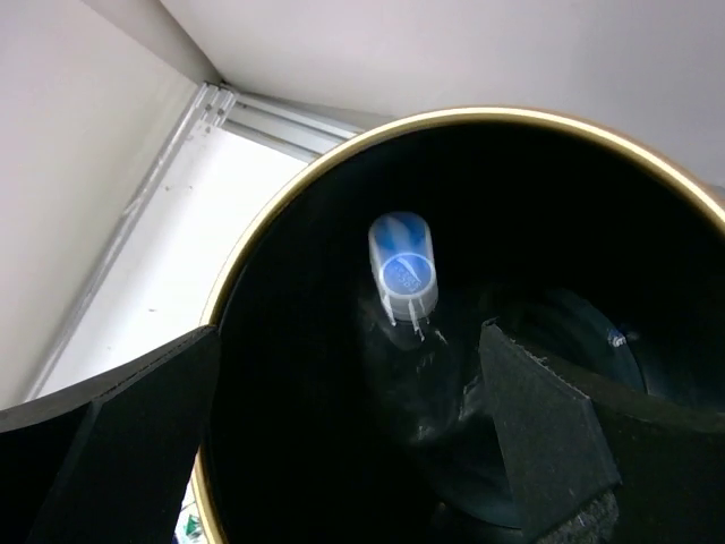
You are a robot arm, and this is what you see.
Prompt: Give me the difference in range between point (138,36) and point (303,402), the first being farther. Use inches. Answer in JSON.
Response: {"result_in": 13.0}

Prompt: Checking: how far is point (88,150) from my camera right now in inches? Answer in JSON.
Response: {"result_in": 23.6}

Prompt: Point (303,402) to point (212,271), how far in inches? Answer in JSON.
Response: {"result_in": 13.7}

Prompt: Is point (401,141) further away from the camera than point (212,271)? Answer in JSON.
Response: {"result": false}

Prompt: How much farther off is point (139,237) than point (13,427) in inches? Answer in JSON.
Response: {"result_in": 22.2}

